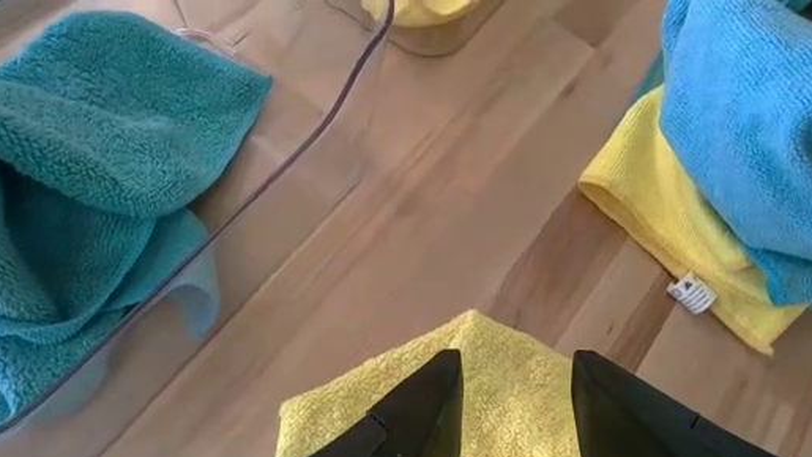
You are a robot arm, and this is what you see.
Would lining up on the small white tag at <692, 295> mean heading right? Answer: Yes.
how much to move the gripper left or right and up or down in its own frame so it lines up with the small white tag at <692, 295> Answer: Right by 0.110 meters, then down by 0.046 meters.
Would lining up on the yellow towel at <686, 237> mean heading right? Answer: Yes.
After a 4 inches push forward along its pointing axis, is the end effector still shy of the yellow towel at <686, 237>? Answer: Yes.
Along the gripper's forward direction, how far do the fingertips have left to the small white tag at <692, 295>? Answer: 0.172 meters.
